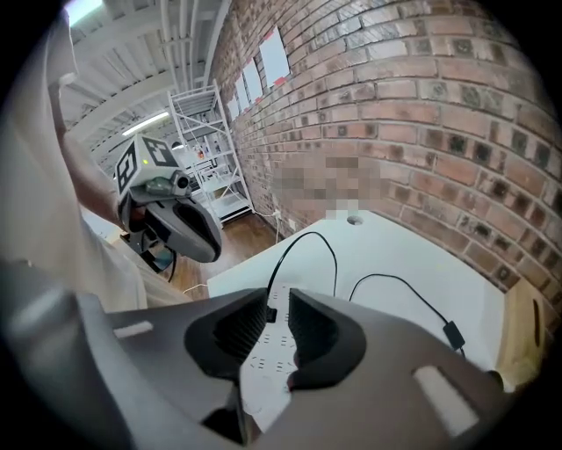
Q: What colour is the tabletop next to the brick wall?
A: The tabletop is white.
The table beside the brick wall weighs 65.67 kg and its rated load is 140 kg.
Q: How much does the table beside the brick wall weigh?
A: 65.67 kg
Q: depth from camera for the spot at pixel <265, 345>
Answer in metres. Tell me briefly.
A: It's roughly 0.174 m from the lens.
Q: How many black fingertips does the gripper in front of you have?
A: The gripper has two black fingertips.
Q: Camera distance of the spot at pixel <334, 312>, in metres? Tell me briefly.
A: It's about 0.064 m away.
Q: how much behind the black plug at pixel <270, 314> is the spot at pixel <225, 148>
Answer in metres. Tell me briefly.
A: Around 1.694 m deeper.
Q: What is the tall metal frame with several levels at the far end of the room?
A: It is a shelving rack.
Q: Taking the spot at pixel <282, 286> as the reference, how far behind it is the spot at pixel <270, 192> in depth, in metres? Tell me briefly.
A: The spot at pixel <270, 192> is farther by 0.976 m.
